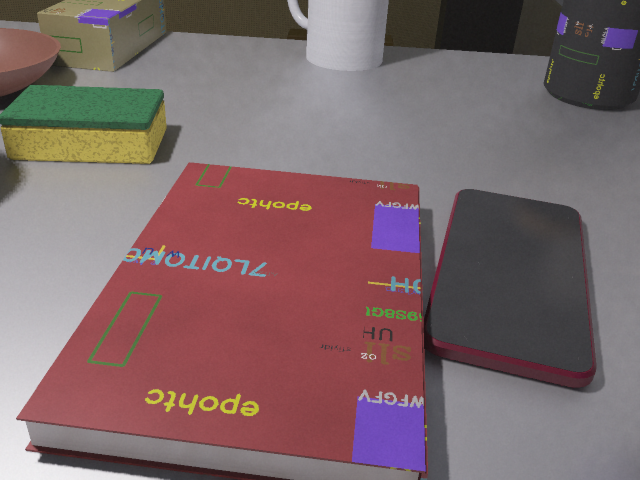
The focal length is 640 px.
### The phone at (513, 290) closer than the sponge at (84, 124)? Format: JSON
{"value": true}

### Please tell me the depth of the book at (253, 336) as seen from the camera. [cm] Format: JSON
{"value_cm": 25}

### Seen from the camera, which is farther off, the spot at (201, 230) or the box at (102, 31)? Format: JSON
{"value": "box at (102, 31)"}

